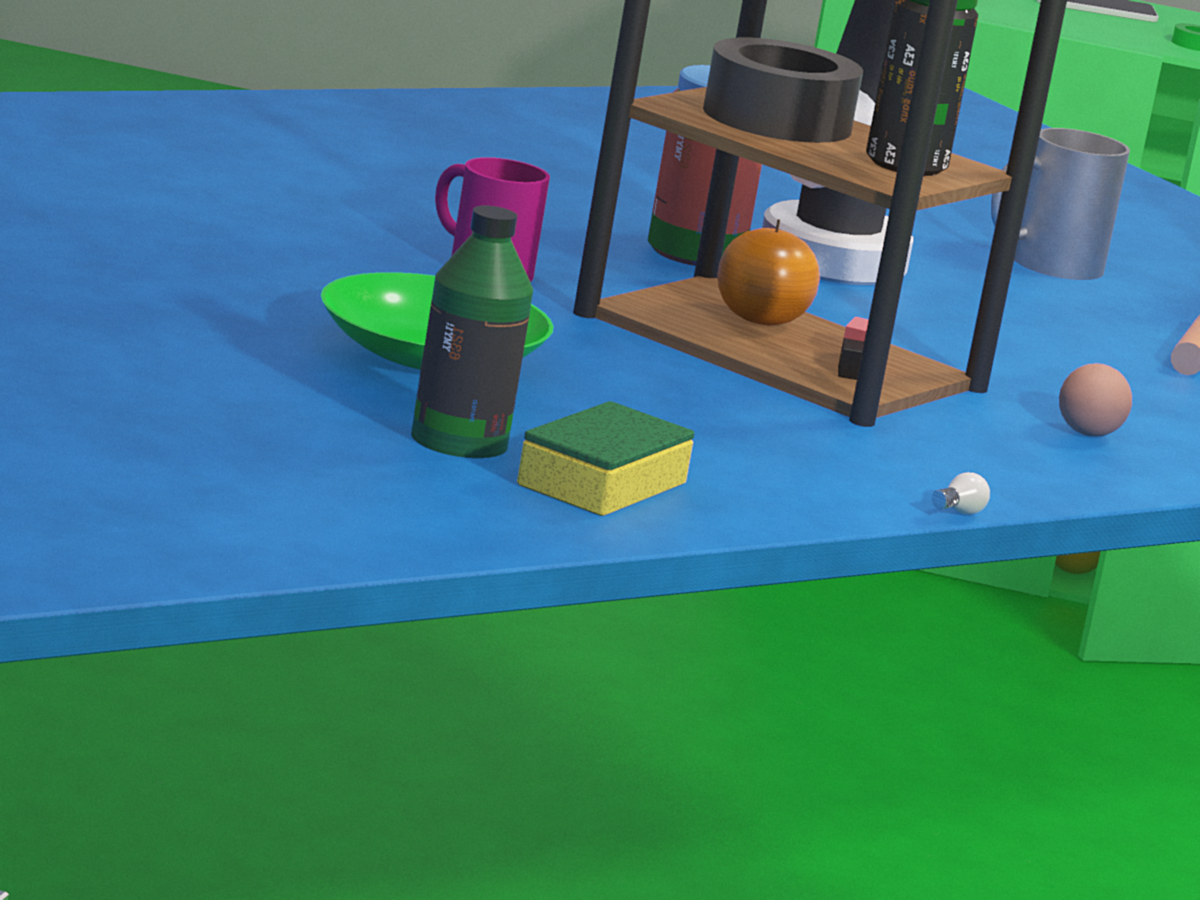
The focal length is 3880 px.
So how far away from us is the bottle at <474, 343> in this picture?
Around 258 cm.
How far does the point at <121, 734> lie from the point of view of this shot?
Somewhere near 387 cm.
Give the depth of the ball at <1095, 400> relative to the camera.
I'd say 284 cm.
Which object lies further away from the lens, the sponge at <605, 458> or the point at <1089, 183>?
The point at <1089, 183> sits farther back.
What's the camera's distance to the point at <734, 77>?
The point at <734, 77> sits about 287 cm away.
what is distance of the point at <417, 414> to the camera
It's about 262 cm away.
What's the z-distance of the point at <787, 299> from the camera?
It's roughly 293 cm from the lens.
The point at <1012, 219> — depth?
Looks like 288 cm.
